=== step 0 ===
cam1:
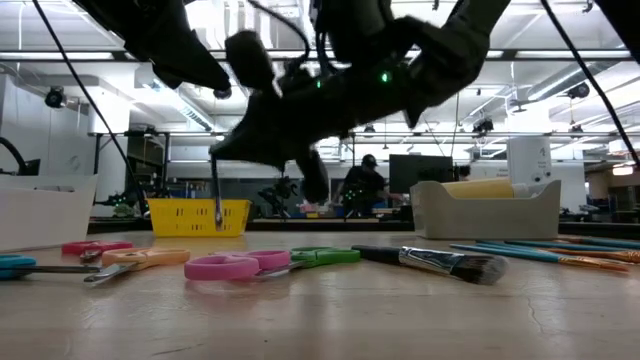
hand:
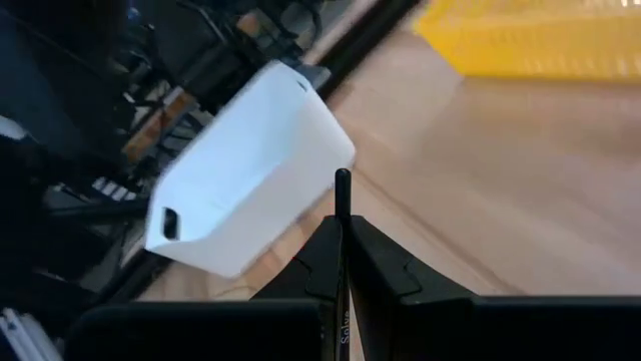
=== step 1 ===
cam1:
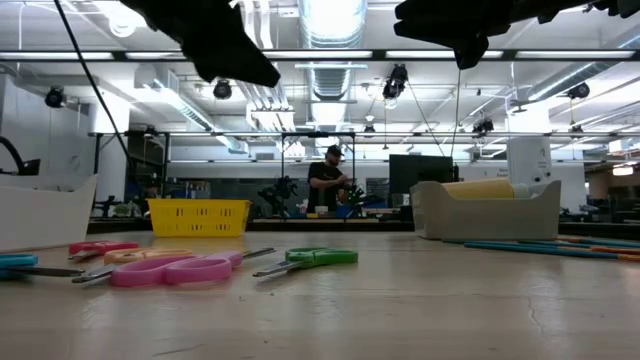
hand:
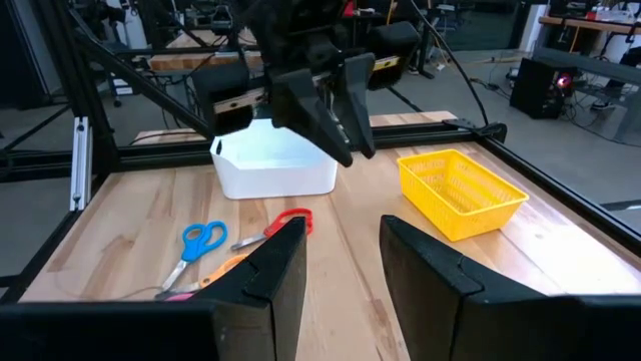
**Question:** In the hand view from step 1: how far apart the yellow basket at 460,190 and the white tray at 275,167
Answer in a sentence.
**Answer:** The yellow basket at 460,190 and the white tray at 275,167 are 29 cm apart.

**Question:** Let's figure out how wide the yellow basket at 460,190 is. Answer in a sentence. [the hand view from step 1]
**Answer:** The width across the yellow basket at 460,190 works out to 17 cm.

